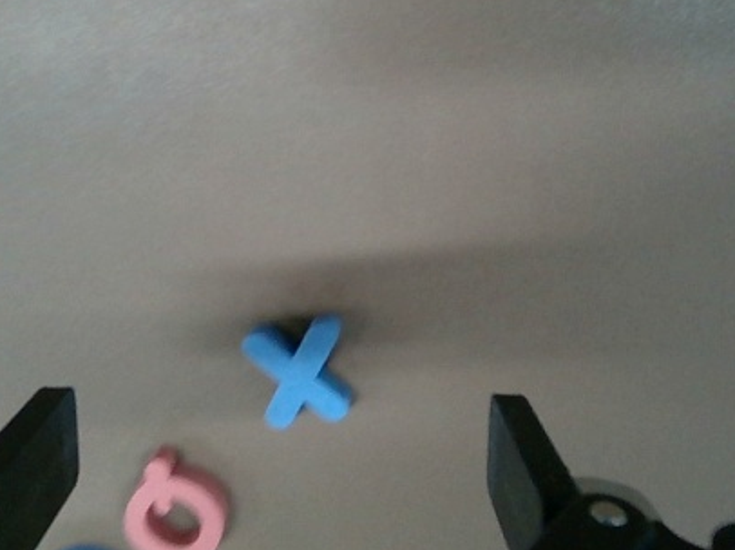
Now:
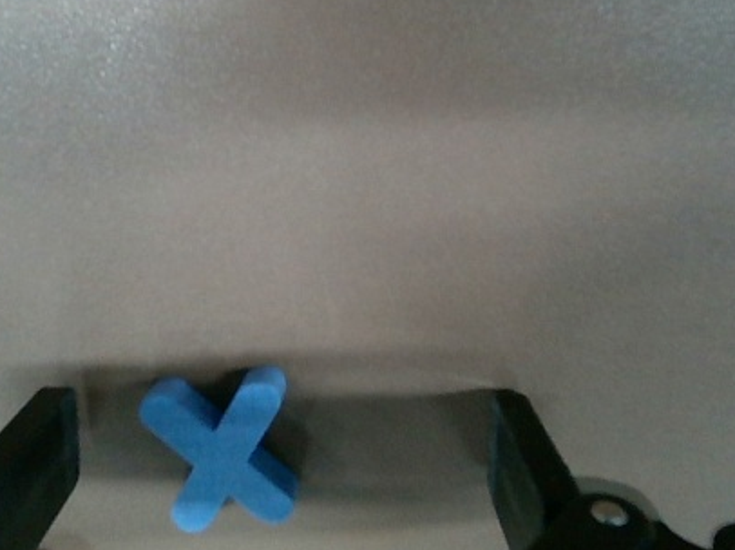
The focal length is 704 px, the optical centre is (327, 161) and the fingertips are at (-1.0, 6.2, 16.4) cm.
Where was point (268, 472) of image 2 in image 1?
[330, 385]
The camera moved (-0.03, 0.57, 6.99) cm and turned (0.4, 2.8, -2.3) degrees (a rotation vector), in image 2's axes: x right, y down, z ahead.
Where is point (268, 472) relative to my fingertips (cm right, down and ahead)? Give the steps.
Match in image 1: (330, 385)
Lens distortion: small
Without the rotation = (330, 385) rotated by (-0.4, -2.8, 2.3) degrees = (286, 390)
Shift in y = 390 - 472 = -82 px
Pixels from centre = 390 - 161 = 229 px
Depth = (focal length * move down - pixels from centre * move ahead) / shift = (704 * 0.57 - 229 * 6.99) / (-82) = (401.28 - 1600.71) / (-82) = -1199.43 / (-82) = 14.6 cm
Right of the camera = (x - centre x) * depth / focal length = (268 - 327) * 14.6 / 704 = -1.2 cm
Down from the camera = (y - centre y) * depth / focal length = (472 - 161) * 14.6 / 704 = 6.4 cm
From the fingertips = (right, down, depth) - fingertips = (-1.2, 6.4, 14.6) - (-1.0, 6.2, 16.4) = (-0.2, 0.2, -1.8) cm
Is that point where the fingertips would close? yes
